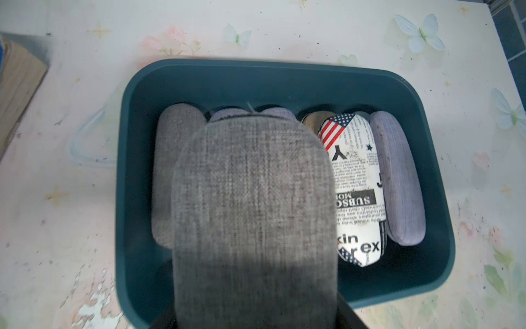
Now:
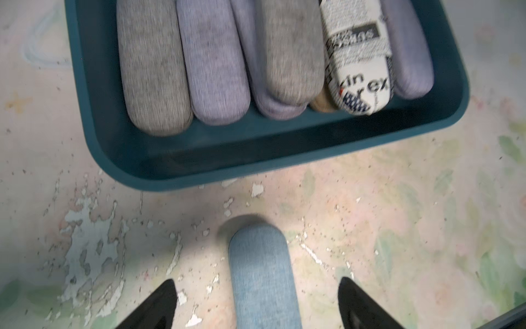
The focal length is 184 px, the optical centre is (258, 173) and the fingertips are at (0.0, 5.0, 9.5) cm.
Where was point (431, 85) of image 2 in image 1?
[423, 237]
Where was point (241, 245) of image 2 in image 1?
out of view
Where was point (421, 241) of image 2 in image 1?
out of view
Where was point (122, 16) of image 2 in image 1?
[160, 141]
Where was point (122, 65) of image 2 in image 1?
[154, 187]
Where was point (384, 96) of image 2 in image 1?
[375, 256]
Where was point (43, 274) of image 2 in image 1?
out of view
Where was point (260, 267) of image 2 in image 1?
out of view
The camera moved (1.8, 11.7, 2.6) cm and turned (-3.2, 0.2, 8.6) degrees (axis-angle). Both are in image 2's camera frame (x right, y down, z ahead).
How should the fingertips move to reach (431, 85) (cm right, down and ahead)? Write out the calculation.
In image 1: (423, 237)
Lens distortion: small, but non-square pixels can throw off triangulation
Estimated depth ≈ 19.4 cm
Right of the camera ≈ 18.3 cm
Down from the camera ≈ -8.7 cm
From the fingertips = (right, down, depth) − fingertips = (18.3, -8.7, 19.4) − (0.0, 5.0, 9.5) = (18.3, -13.7, 9.9) cm
Between the fingers? no
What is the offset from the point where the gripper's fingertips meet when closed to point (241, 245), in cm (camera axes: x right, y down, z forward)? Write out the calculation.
In image 1: out of view, so can't triangulate
Estimated depth ≈ 17.6 cm
Right of the camera ≈ -1.5 cm
Down from the camera ≈ 6.4 cm
From the fingertips = (right, down, depth) − fingertips = (-1.5, 6.4, 17.6) − (0.0, 5.0, 9.5) = (-1.5, 1.4, 8.1) cm
Between the fingers? no
